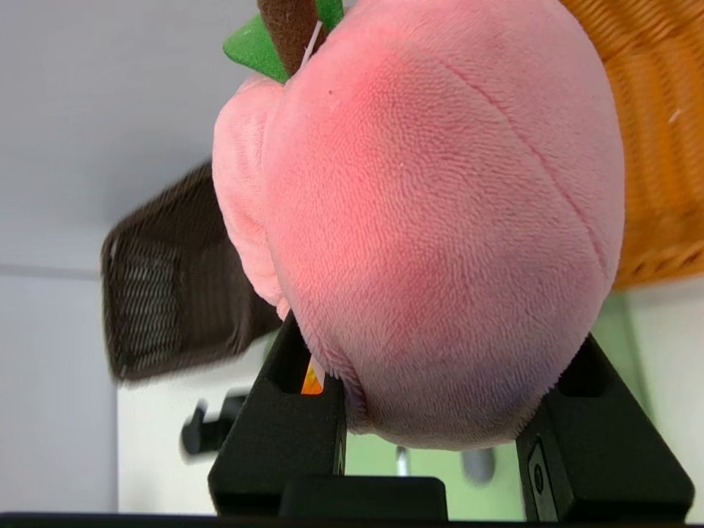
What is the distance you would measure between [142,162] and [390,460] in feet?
1.239

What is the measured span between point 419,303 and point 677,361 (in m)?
0.297

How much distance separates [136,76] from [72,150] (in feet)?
0.467

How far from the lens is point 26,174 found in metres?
0.497

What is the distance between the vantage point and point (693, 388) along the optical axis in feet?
0.927

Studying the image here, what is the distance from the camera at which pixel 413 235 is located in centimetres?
7.3

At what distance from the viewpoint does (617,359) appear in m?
0.310

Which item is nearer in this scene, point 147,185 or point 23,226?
point 147,185

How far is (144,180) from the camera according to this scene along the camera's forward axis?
0.527 meters

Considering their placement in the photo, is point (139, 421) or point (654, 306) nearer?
point (654, 306)

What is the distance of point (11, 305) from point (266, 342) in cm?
43.4

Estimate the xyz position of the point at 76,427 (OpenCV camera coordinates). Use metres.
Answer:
(-0.418, 0.249, 0.744)

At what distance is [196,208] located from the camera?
0.562m

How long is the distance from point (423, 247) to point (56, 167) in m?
0.530

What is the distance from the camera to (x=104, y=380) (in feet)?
2.591

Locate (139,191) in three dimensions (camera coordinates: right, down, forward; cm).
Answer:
(-23.8, -8.1, 55.1)

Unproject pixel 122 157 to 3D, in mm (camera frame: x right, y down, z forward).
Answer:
(-226, -105, 485)

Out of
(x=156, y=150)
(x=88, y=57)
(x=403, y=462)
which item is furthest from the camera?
(x=156, y=150)

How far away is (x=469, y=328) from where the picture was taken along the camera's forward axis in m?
0.076

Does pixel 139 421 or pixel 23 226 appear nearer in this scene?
pixel 23 226

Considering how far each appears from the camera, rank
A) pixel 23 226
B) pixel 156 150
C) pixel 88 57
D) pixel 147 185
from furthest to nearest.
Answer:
pixel 23 226
pixel 147 185
pixel 156 150
pixel 88 57

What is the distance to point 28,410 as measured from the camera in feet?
2.322

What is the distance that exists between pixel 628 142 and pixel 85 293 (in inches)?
31.33
